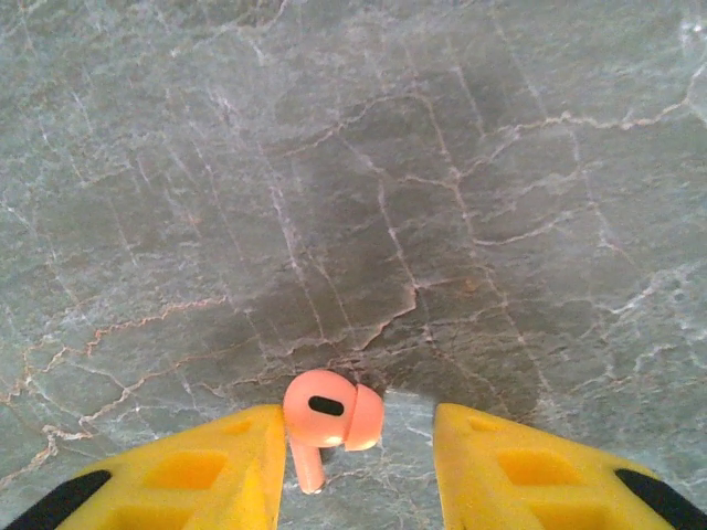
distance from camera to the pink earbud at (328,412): 4in
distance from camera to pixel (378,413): 4in
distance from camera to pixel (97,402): 4in
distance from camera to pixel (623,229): 3in
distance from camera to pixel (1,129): 4in
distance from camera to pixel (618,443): 4in
